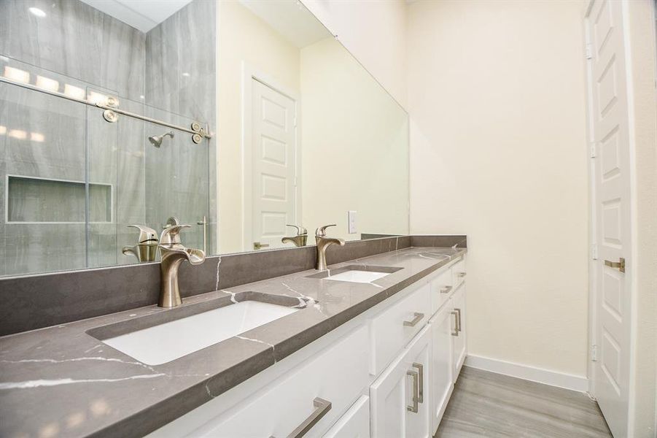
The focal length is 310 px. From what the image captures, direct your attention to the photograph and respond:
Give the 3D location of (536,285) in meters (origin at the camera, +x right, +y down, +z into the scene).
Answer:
(1.39, 0.45, 2.07)

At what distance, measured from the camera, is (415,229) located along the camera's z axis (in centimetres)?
252

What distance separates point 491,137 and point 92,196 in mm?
2344

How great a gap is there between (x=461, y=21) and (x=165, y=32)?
228cm

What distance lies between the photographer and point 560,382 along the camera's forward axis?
196 cm

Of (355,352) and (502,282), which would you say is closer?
(355,352)

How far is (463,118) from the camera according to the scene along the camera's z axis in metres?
2.32

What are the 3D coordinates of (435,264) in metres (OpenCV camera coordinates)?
(0.48, 0.20, 1.38)

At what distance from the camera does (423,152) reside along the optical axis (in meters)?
2.47

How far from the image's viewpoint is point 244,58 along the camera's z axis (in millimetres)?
1118

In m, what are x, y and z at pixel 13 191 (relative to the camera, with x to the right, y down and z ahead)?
(-0.61, -0.05, 0.60)

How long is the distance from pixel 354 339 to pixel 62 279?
633 mm

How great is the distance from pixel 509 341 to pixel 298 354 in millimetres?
2136

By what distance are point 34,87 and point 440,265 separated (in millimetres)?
1491

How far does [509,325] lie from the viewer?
7.04ft

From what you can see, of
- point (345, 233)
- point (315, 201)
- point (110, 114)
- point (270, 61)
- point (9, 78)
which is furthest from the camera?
point (345, 233)

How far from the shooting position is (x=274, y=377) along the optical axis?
507 mm

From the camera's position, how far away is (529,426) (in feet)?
5.15

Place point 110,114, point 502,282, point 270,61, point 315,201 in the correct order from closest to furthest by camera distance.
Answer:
1. point 110,114
2. point 270,61
3. point 315,201
4. point 502,282

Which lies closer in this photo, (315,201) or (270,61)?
(270,61)

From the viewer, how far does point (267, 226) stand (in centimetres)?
120

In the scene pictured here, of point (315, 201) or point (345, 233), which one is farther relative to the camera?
point (345, 233)

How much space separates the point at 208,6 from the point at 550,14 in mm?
2216
